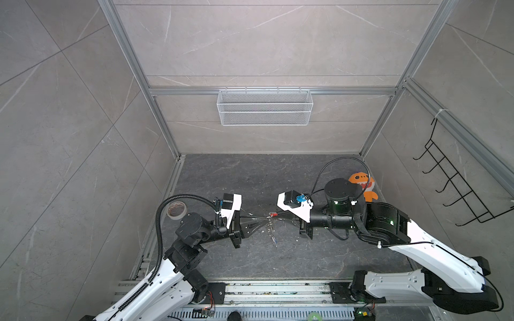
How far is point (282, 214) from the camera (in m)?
0.506
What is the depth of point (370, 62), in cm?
84.9
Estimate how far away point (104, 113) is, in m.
0.693
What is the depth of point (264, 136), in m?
1.164
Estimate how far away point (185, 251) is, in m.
0.508
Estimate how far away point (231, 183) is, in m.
1.090
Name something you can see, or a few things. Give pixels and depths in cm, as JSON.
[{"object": "aluminium mounting rail", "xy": [273, 300], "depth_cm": 73.9}]
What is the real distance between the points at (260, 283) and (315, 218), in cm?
48.5
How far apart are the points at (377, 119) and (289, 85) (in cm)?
53.9
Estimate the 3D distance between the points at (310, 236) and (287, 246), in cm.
43.0
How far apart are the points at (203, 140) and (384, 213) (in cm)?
102.2
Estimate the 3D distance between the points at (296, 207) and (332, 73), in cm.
73.8
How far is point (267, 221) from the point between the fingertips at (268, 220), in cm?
0.4
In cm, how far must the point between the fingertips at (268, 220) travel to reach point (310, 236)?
12.3
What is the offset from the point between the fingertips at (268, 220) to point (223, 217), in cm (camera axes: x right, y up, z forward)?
-11.8, 1.7, -3.1
